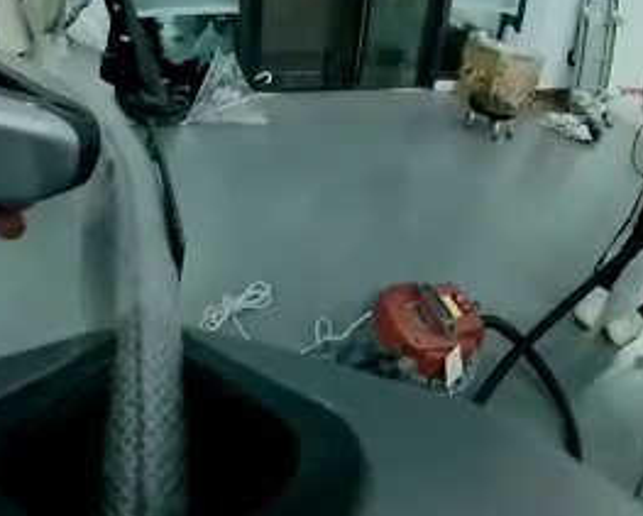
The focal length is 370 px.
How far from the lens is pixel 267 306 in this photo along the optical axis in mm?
1426

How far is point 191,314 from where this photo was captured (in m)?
1.320

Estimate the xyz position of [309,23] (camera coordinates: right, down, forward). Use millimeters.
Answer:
(31, -1670, 2452)

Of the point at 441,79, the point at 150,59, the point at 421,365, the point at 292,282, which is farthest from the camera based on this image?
the point at 441,79

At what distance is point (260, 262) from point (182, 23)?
73.66 inches

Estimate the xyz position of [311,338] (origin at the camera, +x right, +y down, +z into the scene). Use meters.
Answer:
(-0.027, 0.278, 1.380)

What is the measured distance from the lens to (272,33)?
7.896ft

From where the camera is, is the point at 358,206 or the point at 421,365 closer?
the point at 421,365

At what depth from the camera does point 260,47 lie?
245.0 cm

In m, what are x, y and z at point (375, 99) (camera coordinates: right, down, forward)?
(0.483, -1.198, 2.901)

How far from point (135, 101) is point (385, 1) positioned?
80.12 inches

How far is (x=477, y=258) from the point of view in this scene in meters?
1.839

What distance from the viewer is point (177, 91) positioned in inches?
89.20

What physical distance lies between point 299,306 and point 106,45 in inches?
63.63

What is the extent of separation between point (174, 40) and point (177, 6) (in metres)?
0.279

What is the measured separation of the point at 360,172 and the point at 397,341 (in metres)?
1.403

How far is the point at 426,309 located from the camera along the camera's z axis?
3.087ft

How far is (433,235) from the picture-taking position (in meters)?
1.883

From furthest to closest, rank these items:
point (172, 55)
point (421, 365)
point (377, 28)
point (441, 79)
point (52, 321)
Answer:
point (441, 79)
point (377, 28)
point (172, 55)
point (52, 321)
point (421, 365)

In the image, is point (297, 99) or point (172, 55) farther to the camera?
point (297, 99)

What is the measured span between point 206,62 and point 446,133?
178.8 centimetres

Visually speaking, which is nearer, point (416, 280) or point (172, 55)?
point (416, 280)

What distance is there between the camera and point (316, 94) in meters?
2.800
